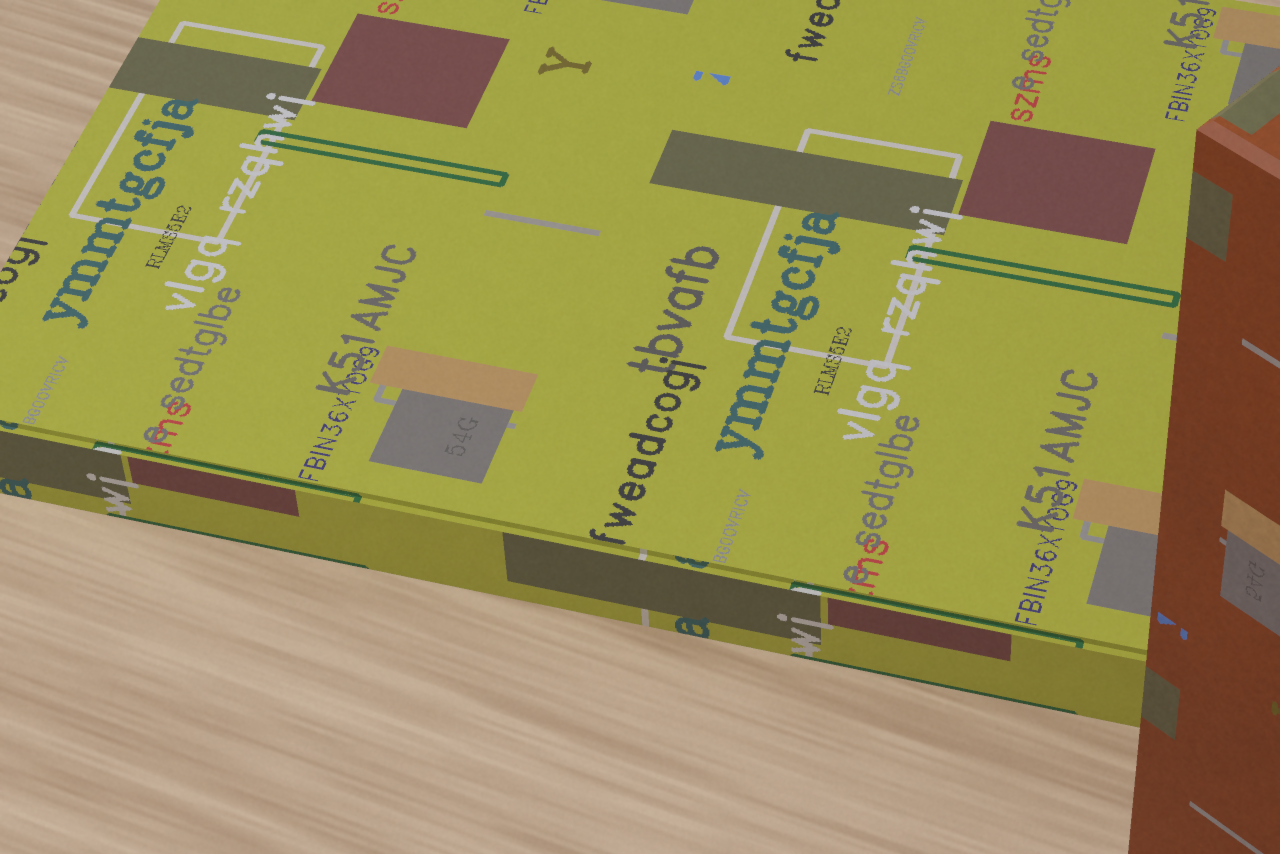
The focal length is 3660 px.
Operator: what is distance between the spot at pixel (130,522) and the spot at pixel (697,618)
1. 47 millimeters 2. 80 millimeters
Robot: 2. 80 millimeters
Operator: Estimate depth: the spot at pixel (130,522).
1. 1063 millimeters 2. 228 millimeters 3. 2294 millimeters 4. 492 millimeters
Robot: 4. 492 millimeters
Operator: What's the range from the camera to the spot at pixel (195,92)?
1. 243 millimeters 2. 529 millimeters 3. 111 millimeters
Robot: 2. 529 millimeters
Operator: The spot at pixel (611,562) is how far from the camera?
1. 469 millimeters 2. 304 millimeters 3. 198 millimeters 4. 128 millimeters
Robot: 1. 469 millimeters
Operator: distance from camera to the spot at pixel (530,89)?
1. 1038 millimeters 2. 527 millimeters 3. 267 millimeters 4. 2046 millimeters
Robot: 2. 527 millimeters
